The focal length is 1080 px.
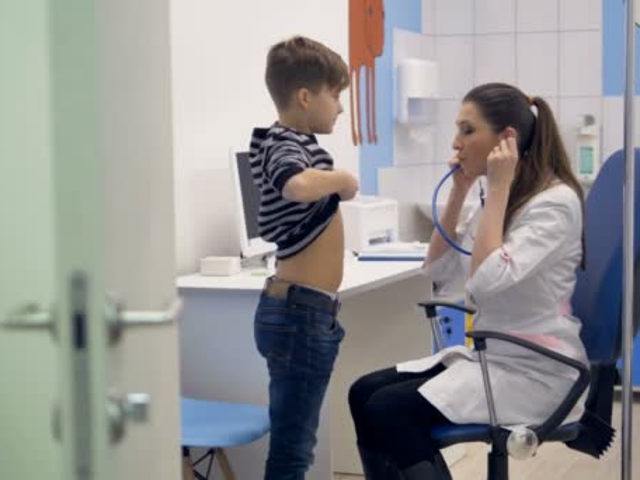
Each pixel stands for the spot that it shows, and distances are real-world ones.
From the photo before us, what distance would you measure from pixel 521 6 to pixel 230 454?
3.11 m

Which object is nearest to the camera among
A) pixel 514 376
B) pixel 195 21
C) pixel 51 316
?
pixel 51 316

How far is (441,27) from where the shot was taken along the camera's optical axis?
5.34 meters

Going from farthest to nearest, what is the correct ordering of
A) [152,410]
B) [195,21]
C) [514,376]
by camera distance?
[195,21]
[514,376]
[152,410]

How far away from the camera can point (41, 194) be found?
5.73 ft

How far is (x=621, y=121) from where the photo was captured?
4954 mm

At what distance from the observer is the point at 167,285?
134 centimetres

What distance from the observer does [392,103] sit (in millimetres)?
4834

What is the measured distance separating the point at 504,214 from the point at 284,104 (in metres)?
0.53

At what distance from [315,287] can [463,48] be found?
3.29 meters

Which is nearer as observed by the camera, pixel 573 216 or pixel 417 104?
pixel 573 216

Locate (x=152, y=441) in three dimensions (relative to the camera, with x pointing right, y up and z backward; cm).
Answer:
(-20, -24, -128)

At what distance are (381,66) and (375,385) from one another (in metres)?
2.54

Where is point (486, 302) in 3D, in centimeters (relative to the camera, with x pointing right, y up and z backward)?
(35, -13, -229)

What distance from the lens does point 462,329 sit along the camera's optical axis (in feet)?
13.5

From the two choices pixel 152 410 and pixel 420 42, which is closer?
pixel 152 410

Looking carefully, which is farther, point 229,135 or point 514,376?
point 229,135

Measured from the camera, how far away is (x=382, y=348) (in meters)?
3.49

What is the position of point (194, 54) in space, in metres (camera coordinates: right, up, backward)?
(-0.38, 0.56, -3.27)

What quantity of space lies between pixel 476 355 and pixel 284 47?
0.78 m

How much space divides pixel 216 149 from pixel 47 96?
5.44 ft

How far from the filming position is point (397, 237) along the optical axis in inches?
174

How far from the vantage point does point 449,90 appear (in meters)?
5.34
